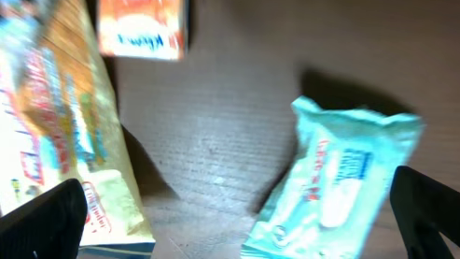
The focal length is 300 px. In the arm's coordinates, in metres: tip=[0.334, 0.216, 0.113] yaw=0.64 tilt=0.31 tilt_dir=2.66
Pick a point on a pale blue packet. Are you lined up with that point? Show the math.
Pale blue packet: pixel (358, 142)
Where the gripper would land: (254, 114)
Gap right in the picture ≈ 0.062 m
Gap up in the picture ≈ -0.009 m
Picture right, in the arm's axes = (cos(yaw), sin(yaw)) = (cos(0.64), sin(0.64)) = (0.802, 0.597)
Picture up, in the arm's axes = (-sin(yaw), cos(yaw)) = (-0.597, 0.802)
Move = gap right × picture right + gap up × picture up = 0.062 × (0.802, 0.597) + (-0.009) × (-0.597, 0.802) = (0.055, 0.030) m
Goal = tip + move = (0.334, 0.216) + (0.055, 0.030) = (0.389, 0.246) m
Length of the move = √(0.055² + 0.030²) = 0.063 m
Lined up (within 0.02 m)? 0.063 ≥ 0.02, so no
